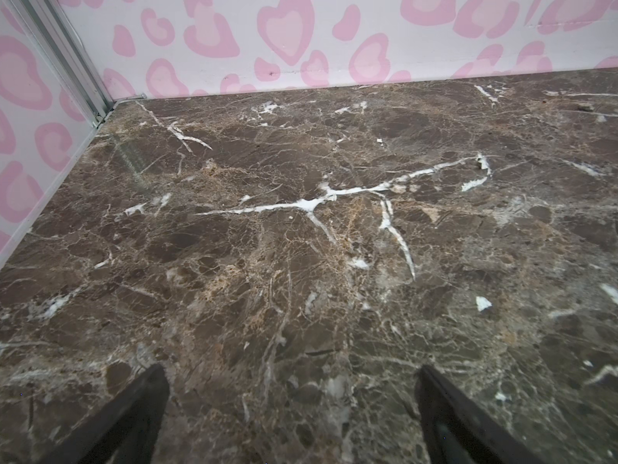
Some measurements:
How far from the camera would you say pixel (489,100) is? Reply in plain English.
Measured from the camera, pixel (489,100) is 32.3 cm away.
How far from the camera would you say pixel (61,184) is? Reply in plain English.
Measured from the camera, pixel (61,184) is 24.9 cm away.
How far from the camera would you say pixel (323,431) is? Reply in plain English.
Measured from the camera, pixel (323,431) is 13.8 cm away.
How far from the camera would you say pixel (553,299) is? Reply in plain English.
Measured from the camera, pixel (553,299) is 18.1 cm away.
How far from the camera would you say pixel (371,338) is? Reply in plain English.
Measured from the camera, pixel (371,338) is 16.5 cm away.
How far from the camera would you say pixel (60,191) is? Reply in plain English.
Measured from the camera, pixel (60,191) is 24.3 cm away.
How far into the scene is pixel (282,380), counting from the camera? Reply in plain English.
The camera sees pixel (282,380) at a depth of 15.1 cm.
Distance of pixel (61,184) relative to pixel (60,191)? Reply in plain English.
The distance from pixel (60,191) to pixel (61,184) is 1.1 cm.
